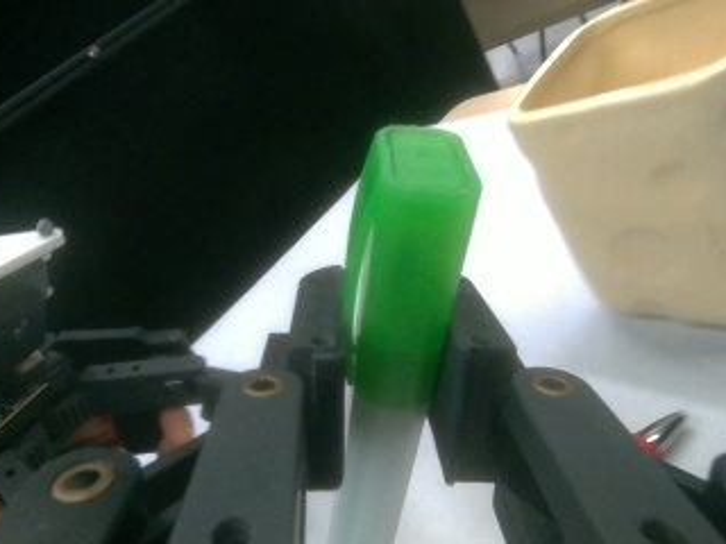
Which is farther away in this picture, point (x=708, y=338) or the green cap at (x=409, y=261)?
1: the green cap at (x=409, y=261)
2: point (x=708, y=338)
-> 2: point (x=708, y=338)
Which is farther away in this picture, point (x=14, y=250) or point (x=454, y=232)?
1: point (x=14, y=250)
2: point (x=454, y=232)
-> 1: point (x=14, y=250)
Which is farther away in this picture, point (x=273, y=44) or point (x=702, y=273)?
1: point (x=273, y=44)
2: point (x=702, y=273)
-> 1: point (x=273, y=44)
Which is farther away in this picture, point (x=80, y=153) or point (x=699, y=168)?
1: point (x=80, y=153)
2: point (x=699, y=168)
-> 1: point (x=80, y=153)
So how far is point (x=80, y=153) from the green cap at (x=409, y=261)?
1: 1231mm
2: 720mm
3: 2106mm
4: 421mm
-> 1: 1231mm
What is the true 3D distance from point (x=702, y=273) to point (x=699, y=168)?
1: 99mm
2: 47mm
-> 2: 47mm
